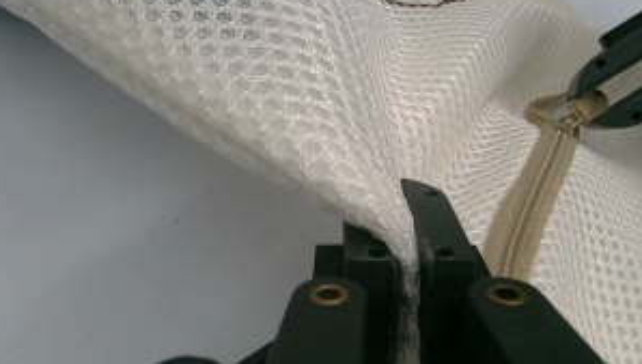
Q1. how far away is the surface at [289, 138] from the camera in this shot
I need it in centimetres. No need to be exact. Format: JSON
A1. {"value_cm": 8}

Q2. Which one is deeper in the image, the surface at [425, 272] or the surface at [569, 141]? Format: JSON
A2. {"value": "surface at [569, 141]"}

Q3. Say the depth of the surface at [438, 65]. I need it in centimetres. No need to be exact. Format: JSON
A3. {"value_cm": 14}

